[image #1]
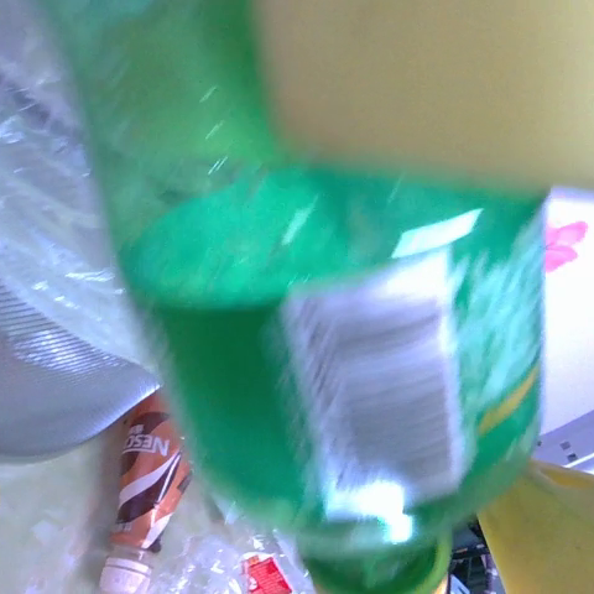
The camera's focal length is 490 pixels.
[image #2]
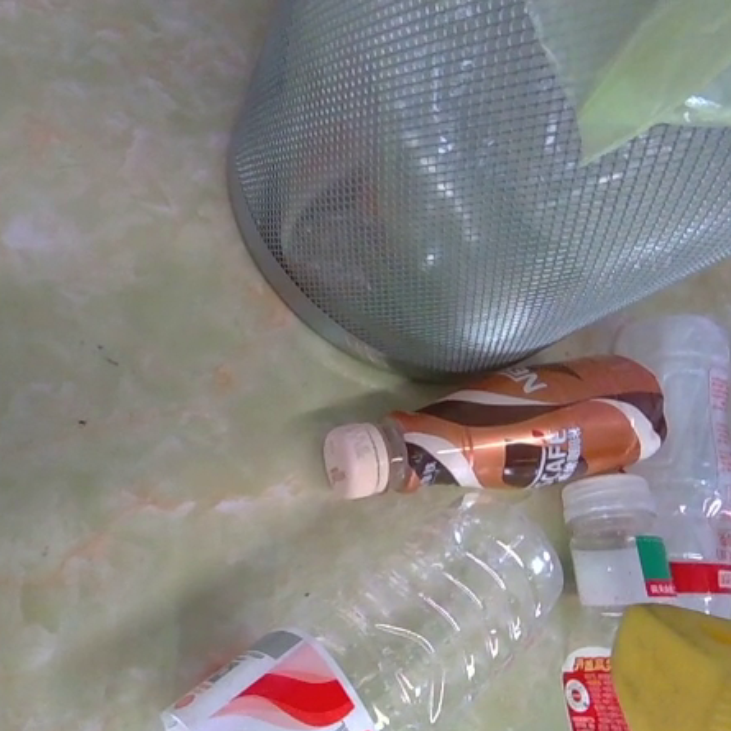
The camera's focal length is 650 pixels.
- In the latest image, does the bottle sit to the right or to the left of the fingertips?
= right
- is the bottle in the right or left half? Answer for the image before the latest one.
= left
